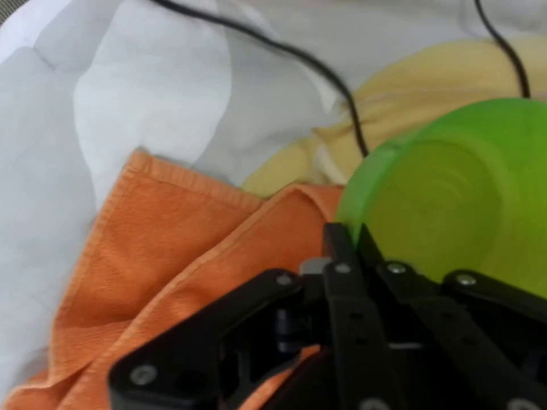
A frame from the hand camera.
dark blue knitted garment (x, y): no dark blue knitted garment visible
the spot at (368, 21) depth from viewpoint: 11.5 inches
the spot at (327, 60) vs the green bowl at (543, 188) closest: the green bowl at (543, 188)
